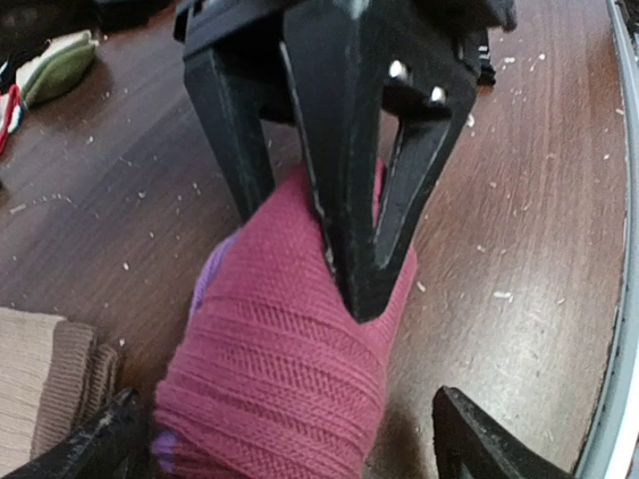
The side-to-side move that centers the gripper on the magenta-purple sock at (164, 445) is 1.2 in left.
